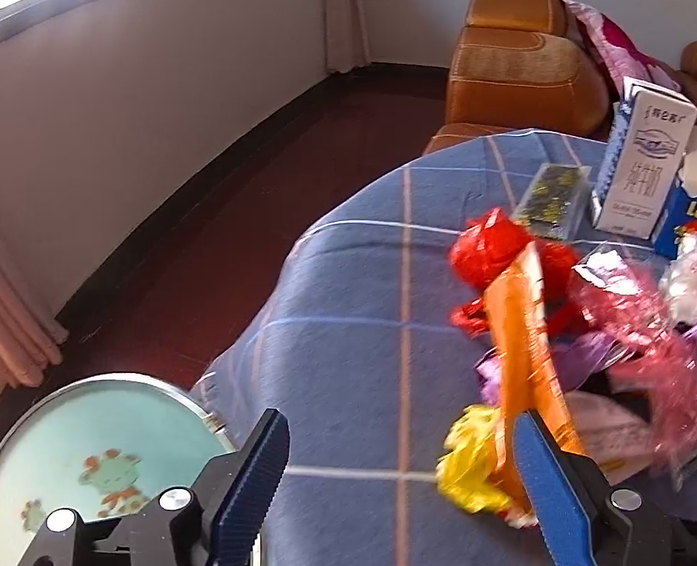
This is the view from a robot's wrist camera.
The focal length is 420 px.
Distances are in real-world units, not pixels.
d(pixel (362, 259), pixel (695, 78)): 2.40 meters.
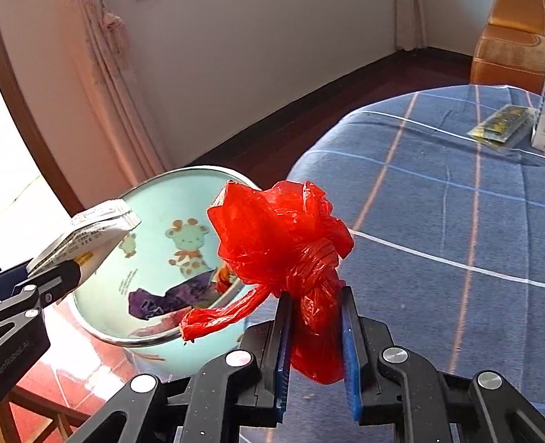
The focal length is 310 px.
d(pixel (55, 95), pixel (373, 99)): 1.68 meters.
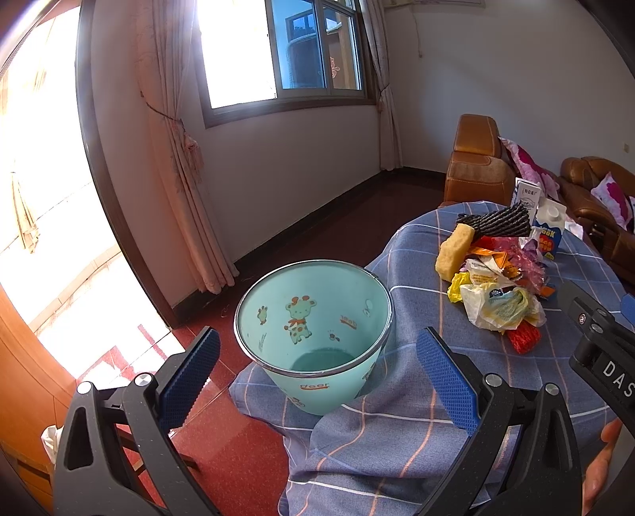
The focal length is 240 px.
d(pixel (110, 311), pixel (441, 226)): 1.91 meters.
